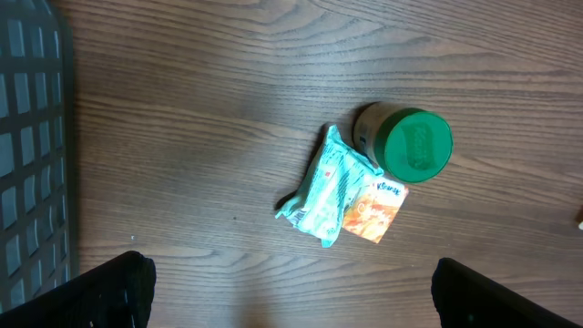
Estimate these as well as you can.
[INFO] gripper tip distance to the jar: 19 centimeters.
[INFO] the grey basket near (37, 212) lateral offset from jaws: 20 centimeters left.
[INFO] TCP approach offset of the grey basket: 11 centimeters.
